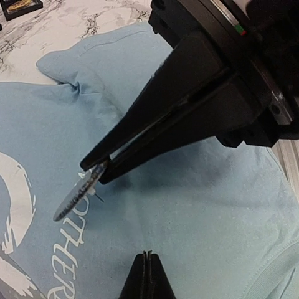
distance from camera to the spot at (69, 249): 12.6 cm
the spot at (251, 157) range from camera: 18.4 cm
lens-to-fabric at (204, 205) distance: 15.3 cm
